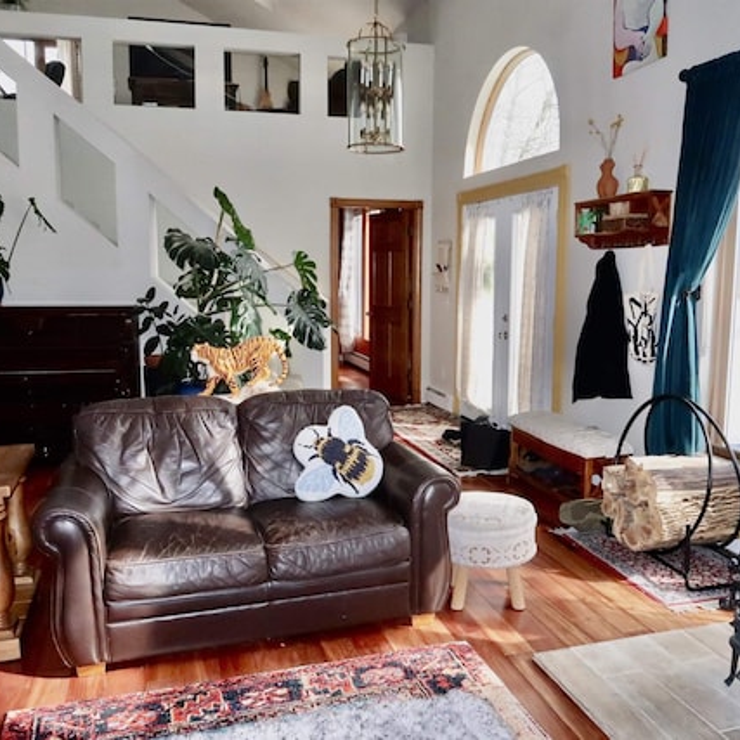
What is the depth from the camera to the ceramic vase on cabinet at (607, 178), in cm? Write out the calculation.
Edges: (611, 157), (605, 198)
Actual size across the view ≈ 24.7 cm
Size in pixels = √((611 − 605)² + (198 − 157)²) = 41 px
Focal length ≈ 770 px
Depth = focal length × actual size / size in pixels = 770 × 24.7 / 41 = 463.9 cm
